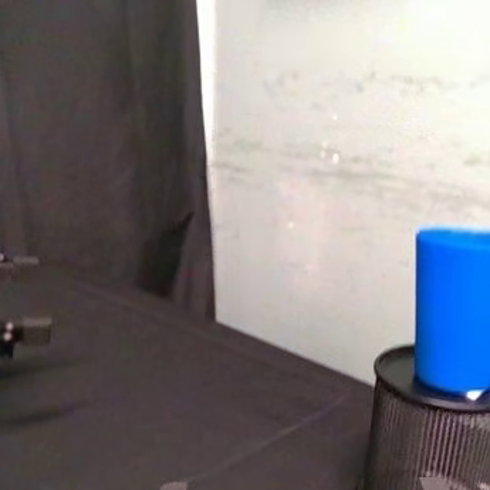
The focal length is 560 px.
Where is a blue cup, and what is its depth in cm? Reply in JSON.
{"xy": [472, 271], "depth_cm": 27.9}
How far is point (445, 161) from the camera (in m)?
0.717
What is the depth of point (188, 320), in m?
0.678
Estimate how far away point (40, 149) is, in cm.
84.2
